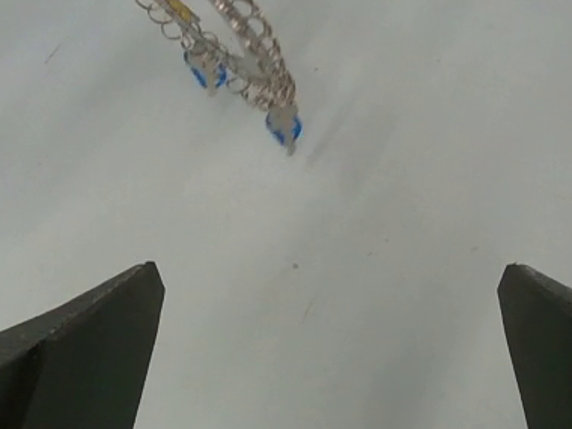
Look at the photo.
**Question:** Is the distance from the camera to the surface at (36,98) smaller than the distance from the camera to the surface at (253,428)? Answer yes or no.
**Answer:** No.

**Question:** delta depth the surface at (203,259) vs the surface at (524,303)? Use centimetres.
**Answer:** by 34.2 centimeters

**Question:** Depth estimate for the surface at (554,228), please. Use centimetres.
**Answer:** Roughly 42.3 centimeters.

**Question:** I need the actual distance from the surface at (253,428) to the surface at (36,98), not the on-screen one. Use centimetres.
**Answer:** I'd say 37.5 centimeters.

